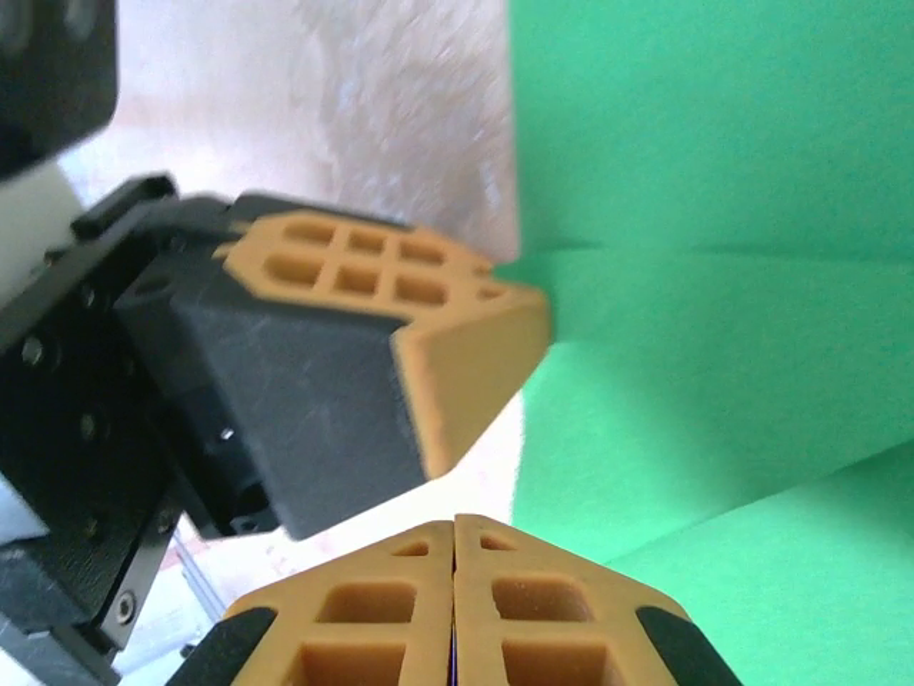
In its own camera frame, must the tool tip rise or drop to point straight at the green paper at [703, 385]?
Answer:
up
Which way and how far, horizontally and vertically, to line the fingers up with the green sheet at [794, 582]?
Answer:
right 0.058 m; down 0.008 m
How much farther forward along the gripper's axis is the green paper at [703, 385] than the fingertips?
Answer:
roughly 0.017 m
need to line the fingers up with the green paper at [703, 385], which way, left or right?
Answer:
right
